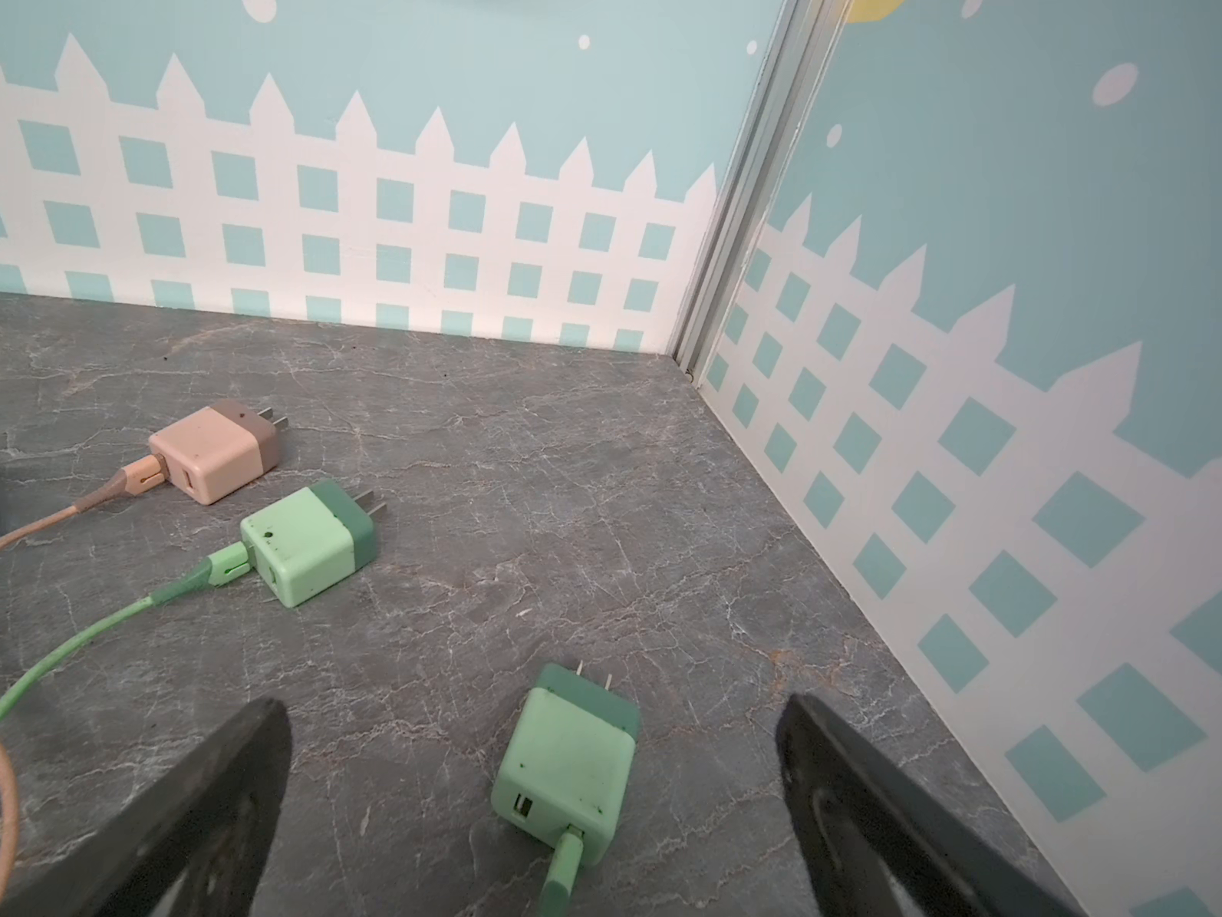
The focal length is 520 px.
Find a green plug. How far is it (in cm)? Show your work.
Location: (571, 750)
Endpoints: (498, 774), (617, 817)
Span in pixels = √((617 - 498)² + (817 - 774)²) = 127 px
Physical span ≈ 4.0 cm
Depth = focal length × physical span / span in pixels = 520 × 4.0 / 127 = 16.4 cm
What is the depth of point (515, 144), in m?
0.425
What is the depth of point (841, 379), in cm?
37.0
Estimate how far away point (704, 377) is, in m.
0.535
